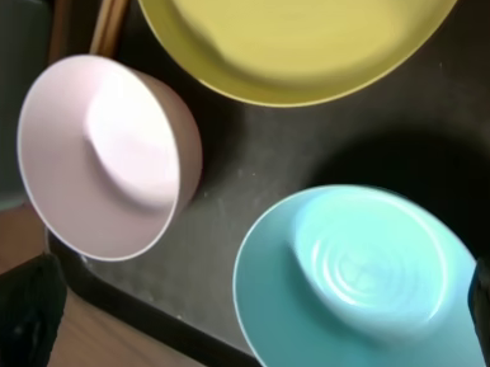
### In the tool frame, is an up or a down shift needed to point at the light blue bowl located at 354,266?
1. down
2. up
1

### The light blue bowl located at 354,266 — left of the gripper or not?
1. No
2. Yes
1

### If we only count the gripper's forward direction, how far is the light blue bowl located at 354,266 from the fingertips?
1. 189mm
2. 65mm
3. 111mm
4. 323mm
3

